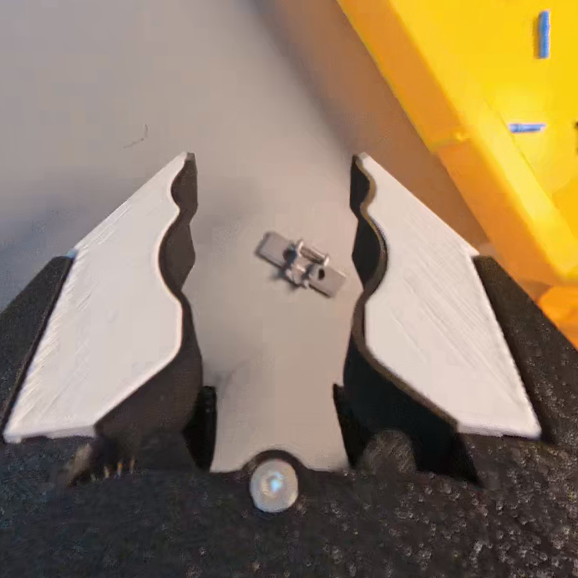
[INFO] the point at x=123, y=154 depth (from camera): 6.7 in.
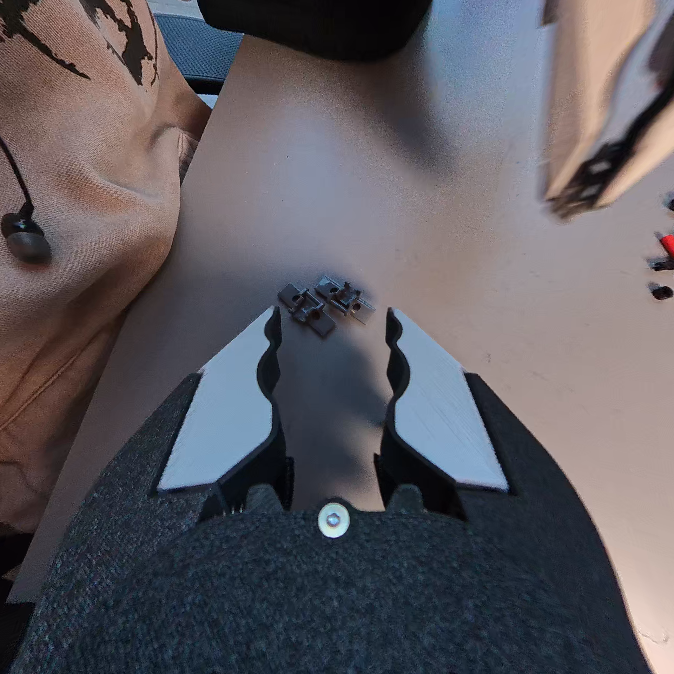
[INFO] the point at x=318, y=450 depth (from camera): 6.0 in.
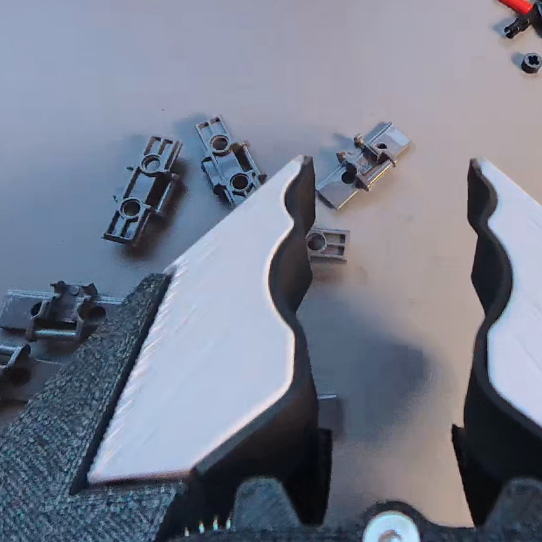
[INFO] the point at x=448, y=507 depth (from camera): 5.7 in.
